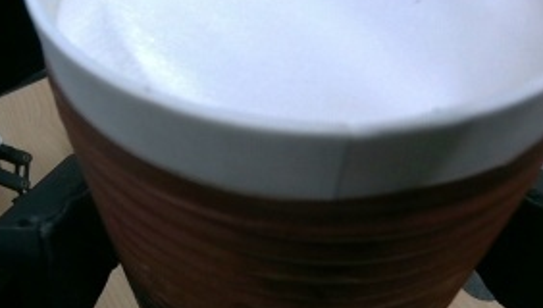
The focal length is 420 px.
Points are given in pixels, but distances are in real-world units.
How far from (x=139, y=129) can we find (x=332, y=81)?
0.028 meters

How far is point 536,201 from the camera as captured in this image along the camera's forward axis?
73mm

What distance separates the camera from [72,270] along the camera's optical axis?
6.9cm

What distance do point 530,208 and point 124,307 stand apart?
397mm

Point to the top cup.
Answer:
[328, 151]

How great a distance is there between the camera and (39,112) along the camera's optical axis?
1.824 ft

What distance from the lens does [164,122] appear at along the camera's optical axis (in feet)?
0.127

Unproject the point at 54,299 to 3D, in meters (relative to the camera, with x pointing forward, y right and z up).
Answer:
(0.065, -0.035, -0.023)

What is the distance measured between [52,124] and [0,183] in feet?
0.741

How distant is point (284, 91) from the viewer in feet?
0.183

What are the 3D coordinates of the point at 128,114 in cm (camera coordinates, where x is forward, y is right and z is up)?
(4.0, -1.4, 0.4)

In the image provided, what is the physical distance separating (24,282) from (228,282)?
35 millimetres

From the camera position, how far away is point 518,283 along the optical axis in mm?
77

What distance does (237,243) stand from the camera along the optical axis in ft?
0.157

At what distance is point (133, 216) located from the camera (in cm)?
5.2
